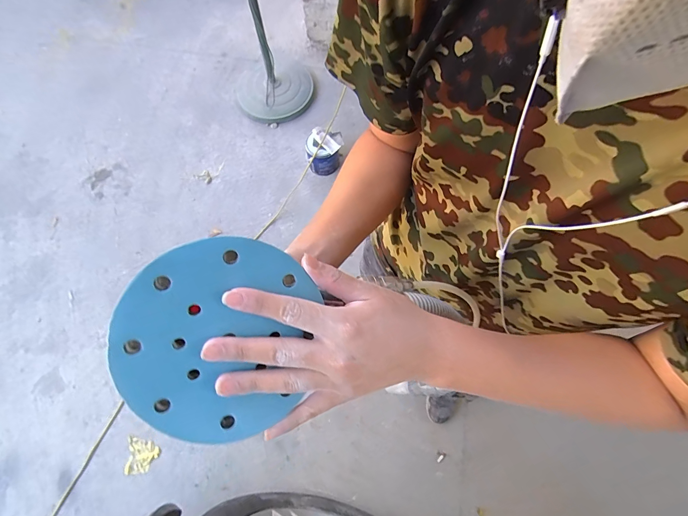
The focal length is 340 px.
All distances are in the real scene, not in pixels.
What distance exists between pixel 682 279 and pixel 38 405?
5.988ft

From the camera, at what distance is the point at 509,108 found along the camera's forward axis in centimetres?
23.5

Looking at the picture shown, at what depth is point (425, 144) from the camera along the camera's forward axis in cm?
31.3

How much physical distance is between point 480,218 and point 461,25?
0.17 m

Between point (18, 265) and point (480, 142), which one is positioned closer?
point (480, 142)

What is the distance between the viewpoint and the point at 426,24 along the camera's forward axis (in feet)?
0.78

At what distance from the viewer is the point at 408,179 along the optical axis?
17.38 inches

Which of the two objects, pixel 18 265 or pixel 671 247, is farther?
pixel 18 265

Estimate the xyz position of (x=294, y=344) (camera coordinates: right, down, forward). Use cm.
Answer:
(-3.6, 6.3, 25.1)

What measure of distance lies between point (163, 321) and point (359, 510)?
1.19 m

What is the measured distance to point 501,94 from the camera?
0.23 m

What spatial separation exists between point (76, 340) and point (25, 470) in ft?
1.51

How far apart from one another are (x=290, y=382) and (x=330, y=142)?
1364mm

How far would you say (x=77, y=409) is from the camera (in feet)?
4.23

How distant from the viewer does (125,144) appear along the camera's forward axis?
1643mm

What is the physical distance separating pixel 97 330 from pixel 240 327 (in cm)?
149.0

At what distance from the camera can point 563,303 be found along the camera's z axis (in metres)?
0.32

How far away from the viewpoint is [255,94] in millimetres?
1729

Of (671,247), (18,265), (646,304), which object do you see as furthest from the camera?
(18,265)

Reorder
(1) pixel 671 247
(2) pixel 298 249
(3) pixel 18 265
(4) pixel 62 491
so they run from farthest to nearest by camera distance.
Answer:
(3) pixel 18 265 > (4) pixel 62 491 > (2) pixel 298 249 > (1) pixel 671 247

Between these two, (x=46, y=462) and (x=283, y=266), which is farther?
(x=46, y=462)

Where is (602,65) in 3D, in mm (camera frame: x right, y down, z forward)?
(147, -109, 194)

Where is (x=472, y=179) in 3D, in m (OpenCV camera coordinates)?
(0.115, -0.070, 0.306)
